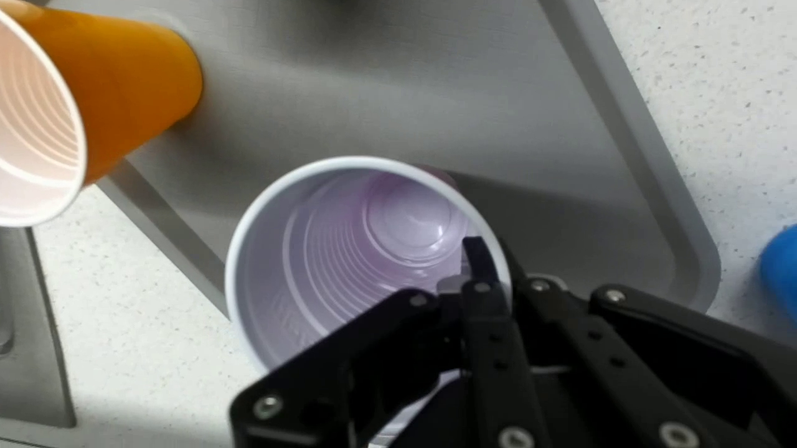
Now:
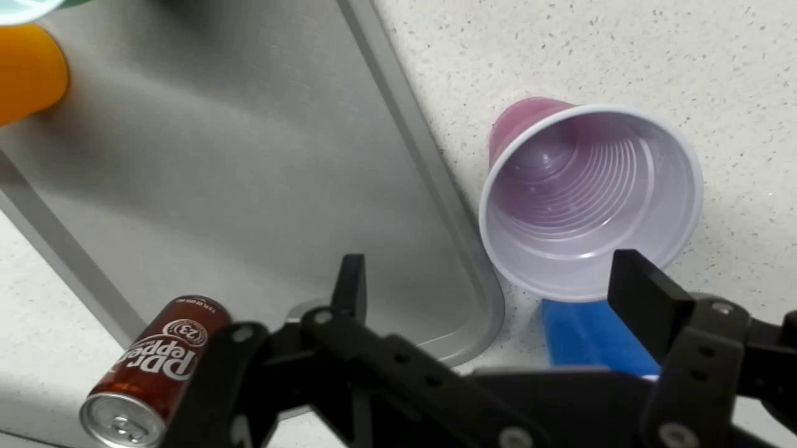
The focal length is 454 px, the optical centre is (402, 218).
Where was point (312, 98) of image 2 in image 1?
[471, 54]
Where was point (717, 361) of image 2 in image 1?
on the gripper
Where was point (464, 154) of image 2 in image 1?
[658, 90]
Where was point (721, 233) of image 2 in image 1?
out of view
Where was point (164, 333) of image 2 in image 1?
hidden
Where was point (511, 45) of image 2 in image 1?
out of view
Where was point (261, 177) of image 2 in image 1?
[415, 158]
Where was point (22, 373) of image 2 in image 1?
[172, 405]
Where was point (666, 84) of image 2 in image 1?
out of view
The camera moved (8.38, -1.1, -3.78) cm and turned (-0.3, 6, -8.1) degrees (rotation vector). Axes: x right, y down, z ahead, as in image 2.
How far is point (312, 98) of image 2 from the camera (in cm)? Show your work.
Same point in image 1: (471, 54)
Lens distortion: small
Without the rotation = (471, 54) rotated by (0.3, -6, 8.1) degrees = (445, 61)
Shift in x = 445 - 312 = 133 px
Pixels from centre = 445 - 402 = 43 px
Depth = (focal length * move right - pixels from centre * move ahead) / shift = (454 * 8.38 - 43 * (-3.78)) / 133 = (3804.52 - (-162.54)) / 133 = 3967.06 / 133 = 29.8 cm
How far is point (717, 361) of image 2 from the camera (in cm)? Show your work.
Same point in image 1: it moves with the camera, so can't triangulate
Depth ≈ 8.5 cm
